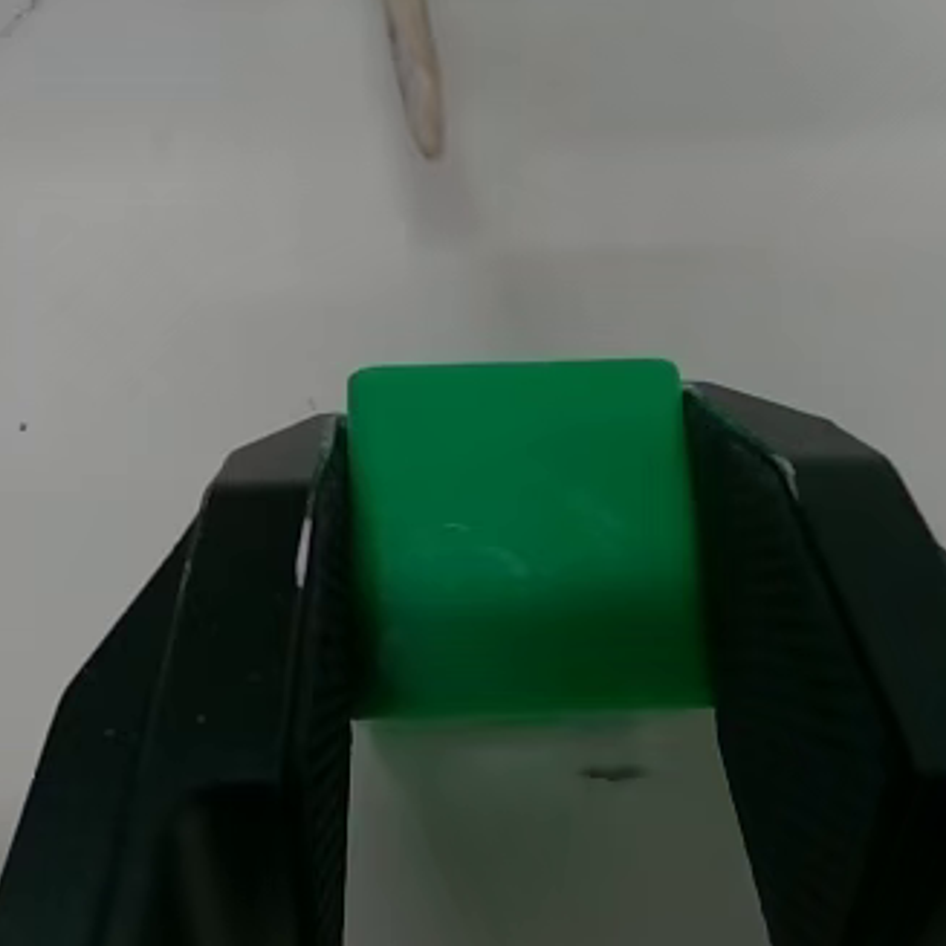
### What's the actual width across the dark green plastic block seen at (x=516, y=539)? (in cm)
It's about 2.6 cm across.

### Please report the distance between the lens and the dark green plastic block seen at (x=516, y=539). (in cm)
It's roughly 8.5 cm from the lens.

